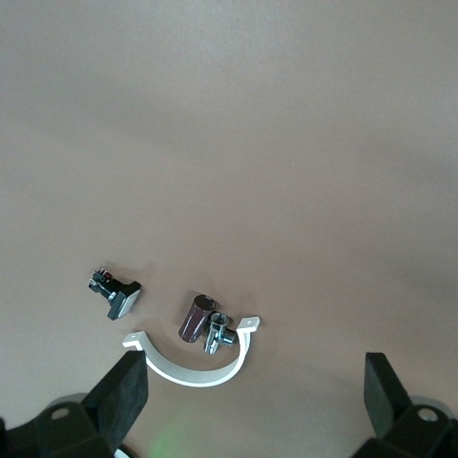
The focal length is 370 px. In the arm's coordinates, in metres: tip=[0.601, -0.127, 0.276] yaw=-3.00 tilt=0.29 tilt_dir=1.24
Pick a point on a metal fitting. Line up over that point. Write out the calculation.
Metal fitting: pixel (219, 333)
Spot straight below the gripper: (301, 205)
Error right in the picture ≈ -0.108 m
Error up in the picture ≈ -0.175 m
Picture right, in the arm's axes = (cos(yaw), sin(yaw)) = (cos(-3.00), sin(-3.00)) = (-0.990, -0.141)
Picture up, in the arm's axes = (-sin(yaw), cos(yaw)) = (0.141, -0.990)
Move = error right · picture right + error up · picture up = -0.108 · (-0.990, -0.141) + (-0.175) · (0.141, -0.990) = (0.082, 0.188) m
Goal = tip + move = (0.601, -0.127) + (0.082, 0.188) = (0.683, 0.061) m
Length of the move = √(0.082² + 0.188²) = 0.205 m
Lined up before moving (within 0.02 m)? 0.205 ≥ 0.02, so no
